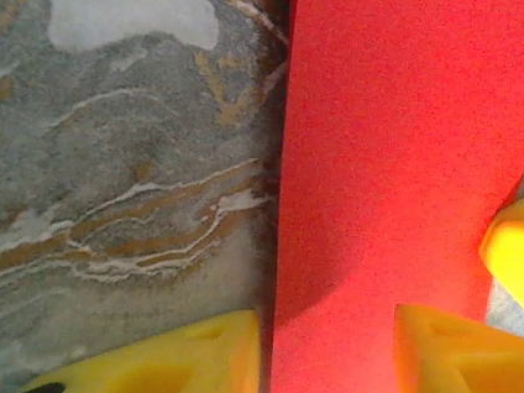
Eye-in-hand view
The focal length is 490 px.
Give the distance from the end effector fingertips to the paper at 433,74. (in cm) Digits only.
6
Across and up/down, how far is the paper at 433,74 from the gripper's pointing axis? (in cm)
right: 2, then up: 4
